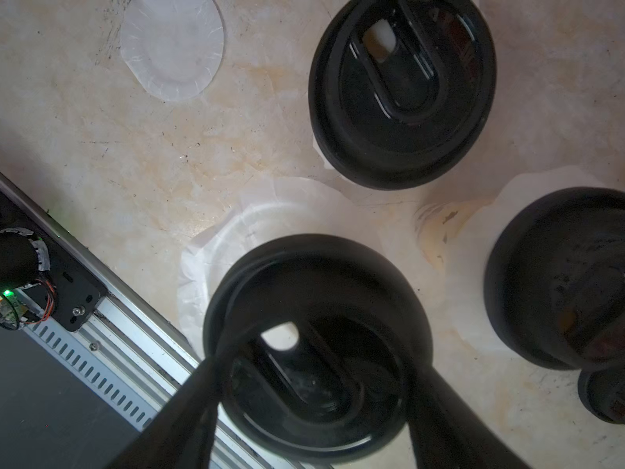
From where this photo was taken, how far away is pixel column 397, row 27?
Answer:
About 4.5 in.
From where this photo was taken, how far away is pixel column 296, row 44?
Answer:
About 11.2 in.
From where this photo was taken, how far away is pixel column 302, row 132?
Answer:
About 11.7 in.
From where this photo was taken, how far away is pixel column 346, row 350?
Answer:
About 3.6 in.
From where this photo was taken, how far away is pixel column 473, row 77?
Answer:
About 4.5 in.
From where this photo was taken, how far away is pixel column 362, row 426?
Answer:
About 3.9 in.
